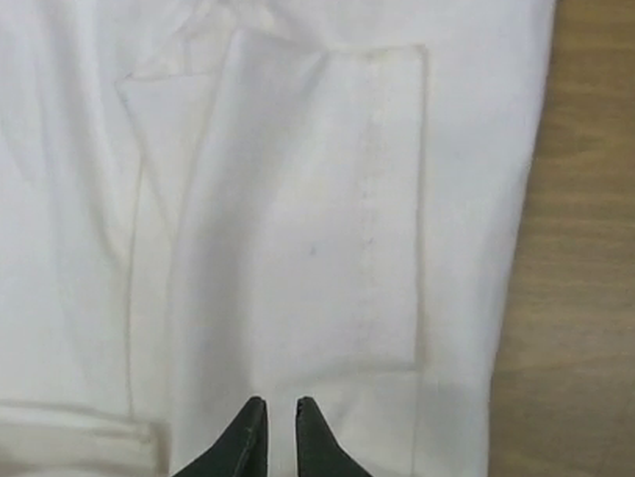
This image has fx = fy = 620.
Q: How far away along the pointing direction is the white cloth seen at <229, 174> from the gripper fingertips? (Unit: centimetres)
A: 10.3 centimetres.
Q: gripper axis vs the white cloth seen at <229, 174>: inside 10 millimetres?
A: No.
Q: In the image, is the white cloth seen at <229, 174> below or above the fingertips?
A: Above.
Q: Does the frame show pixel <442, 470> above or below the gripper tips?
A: Below.
